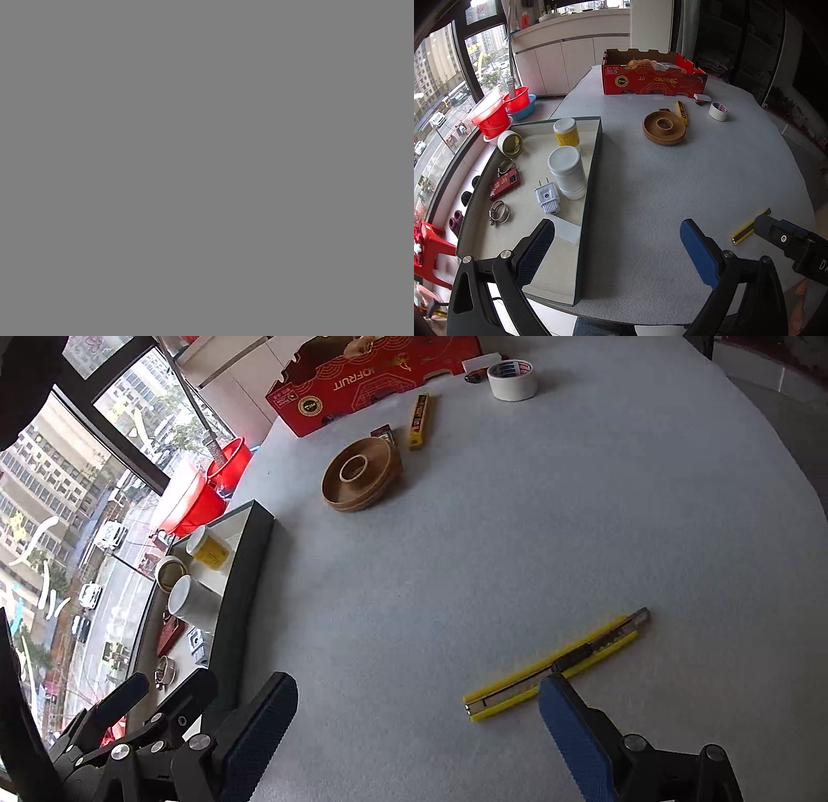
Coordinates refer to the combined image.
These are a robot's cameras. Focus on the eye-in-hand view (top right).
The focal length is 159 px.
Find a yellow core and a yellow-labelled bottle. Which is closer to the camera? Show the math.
Yellow core: at (510, 143), depth ≈ 25.7 cm
Yellow-labelled bottle: at (566, 133), depth ≈ 21.1 cm
Depths: 21.1 < 25.7
Closer: yellow-labelled bottle
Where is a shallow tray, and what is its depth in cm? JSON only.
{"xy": [593, 165], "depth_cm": 21.8}
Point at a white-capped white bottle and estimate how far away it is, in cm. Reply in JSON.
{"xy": [567, 172], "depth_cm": 16.4}
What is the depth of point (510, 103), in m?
1.09
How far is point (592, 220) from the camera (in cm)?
20.4
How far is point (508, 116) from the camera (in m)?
1.07
